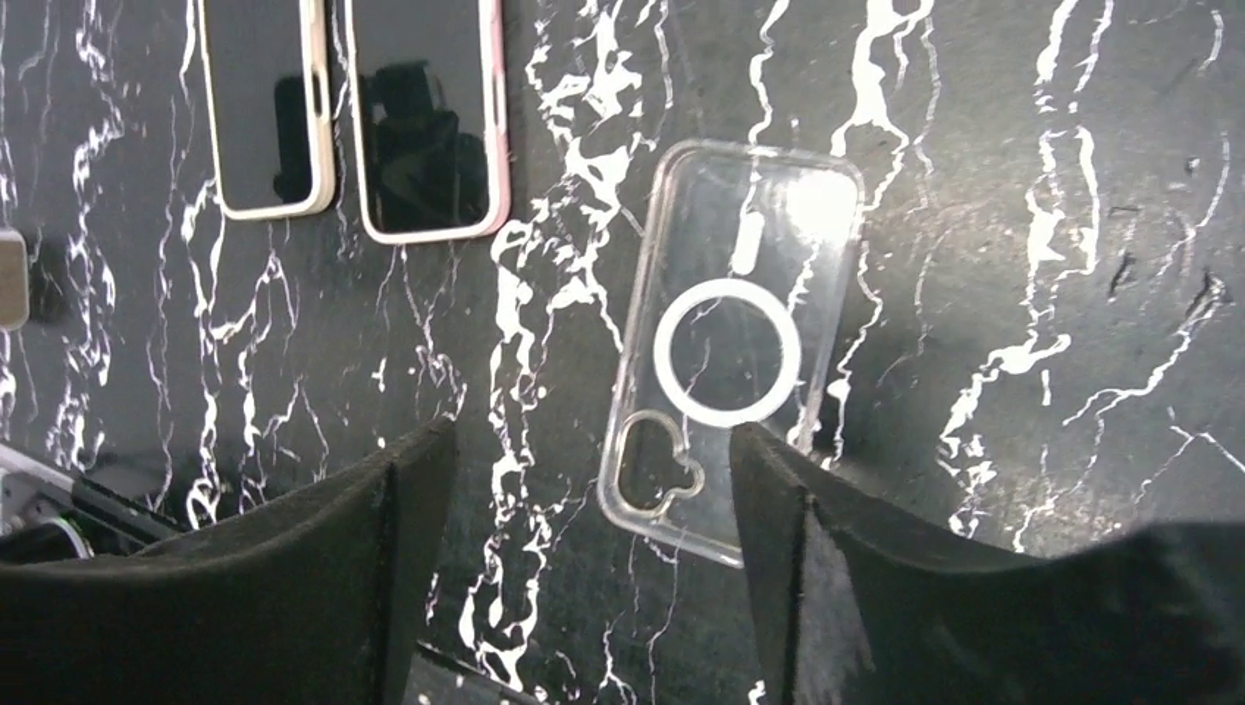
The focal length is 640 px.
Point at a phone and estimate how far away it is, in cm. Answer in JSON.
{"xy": [426, 43], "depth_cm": 27.0}
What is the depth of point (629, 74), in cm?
24.7
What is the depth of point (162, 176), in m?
0.364
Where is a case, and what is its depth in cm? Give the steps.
Pixel: (745, 268)
Opposite edges: (691, 551), (769, 149)
Size in the image = sqrt((769 - 691)^2 + (551 - 149)^2) = 409 px
Actual size: about 15.8 cm
Depth = focal length * actual size / size in the image = 640 * 15.8 / 409 = 24.7 cm
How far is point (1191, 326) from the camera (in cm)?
18.6
